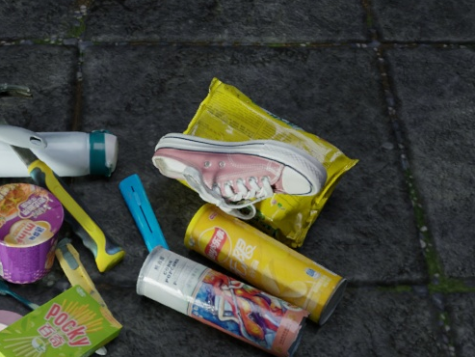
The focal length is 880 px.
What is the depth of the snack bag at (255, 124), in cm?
124.2
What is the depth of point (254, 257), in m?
1.132
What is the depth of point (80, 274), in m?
1.175
